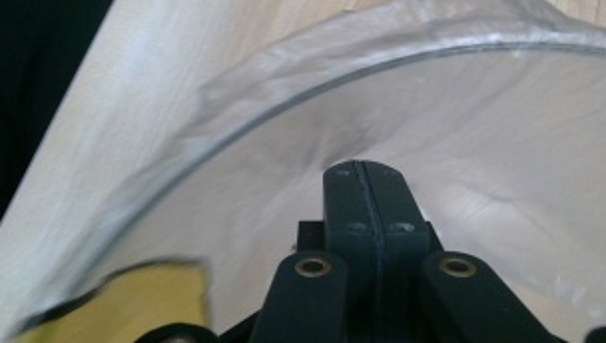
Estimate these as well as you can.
Order the spot at pixel (409, 238) and the spot at pixel (228, 18) by distance to the camera: which is closest?
=> the spot at pixel (409, 238)
what depth is the spot at pixel (88, 6) at
Answer in mm.
=> 317 millimetres
What's the range from the camera to the spot at pixel (240, 44)? Answer in mm.
=> 230 millimetres
Which of these two is further from the camera: the spot at pixel (451, 302), the spot at pixel (96, 226)?
=> the spot at pixel (96, 226)
What is the depth value of the spot at pixel (40, 218)? Answer in mm.
=> 215 millimetres
